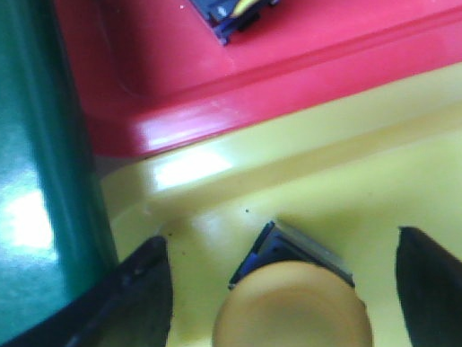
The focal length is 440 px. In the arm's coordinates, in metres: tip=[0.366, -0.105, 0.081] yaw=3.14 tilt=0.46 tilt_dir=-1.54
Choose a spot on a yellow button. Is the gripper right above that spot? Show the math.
Yellow button: at (292, 318)
Spot straight below the gripper: (291, 267)
Gap right in the picture ≈ 0.000 m
Gap up in the picture ≈ -0.010 m
Picture right, in the arm's axes = (cos(yaw), sin(yaw)) = (cos(3.14), sin(3.14)) = (-1.000, 0.002)
Picture up, in the arm's axes = (-sin(yaw), cos(yaw)) = (-0.002, -1.000)
Move = gap right · picture right + gap up · picture up = 0.000 · (-1.000, 0.002) + (-0.010) · (-0.002, -1.000) = (0.000, 0.010) m
New position = tip + move = (0.366, -0.105) + (0.000, 0.010) = (0.366, -0.095) m
Distance to move = √(0.000² + 0.010²) = 0.010 m
Lined up (within 0.02 m)? 0.010 < 0.02, so yes
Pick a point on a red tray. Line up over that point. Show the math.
Red tray: at (373, 13)
Spot straight below the gripper: (291, 267)
Gap right in the picture ≈ 0.036 m
Gap up in the picture ≈ 0.093 m
Picture right, in the arm's axes = (cos(yaw), sin(yaw)) = (cos(3.14), sin(3.14)) = (-1.000, 0.002)
Picture up, in the arm's axes = (-sin(yaw), cos(yaw)) = (-0.002, -1.000)
Move = gap right · picture right + gap up · picture up = 0.036 · (-1.000, 0.002) + 0.093 · (-0.002, -1.000) = (-0.036, -0.093) m
New position = tip + move = (0.366, -0.105) + (-0.036, -0.093) = (0.330, -0.198) m
Distance to move = √((-0.036)² + (-0.093)²) = 0.100 m
Lined up already (within 0.02 m)? 0.100 ≥ 0.02, so no
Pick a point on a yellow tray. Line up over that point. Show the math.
Yellow tray: at (455, 152)
Spot straight below the gripper: (291, 267)
Gap right in the picture ≈ 0.068 m
Gap up in the picture ≈ 0.034 m
Picture right, in the arm's axes = (cos(yaw), sin(yaw)) = (cos(3.14), sin(3.14)) = (-1.000, 0.002)
Picture up, in the arm's axes = (-sin(yaw), cos(yaw)) = (-0.002, -1.000)
Move = gap right · picture right + gap up · picture up = 0.068 · (-1.000, 0.002) + 0.034 · (-0.002, -1.000) = (-0.068, -0.034) m
New position = tip + move = (0.366, -0.105) + (-0.068, -0.034) = (0.298, -0.139) m
Distance to move = √((-0.068)² + (-0.034)²) = 0.076 m
Lined up already (within 0.02 m)? 0.076 ≥ 0.02, so no
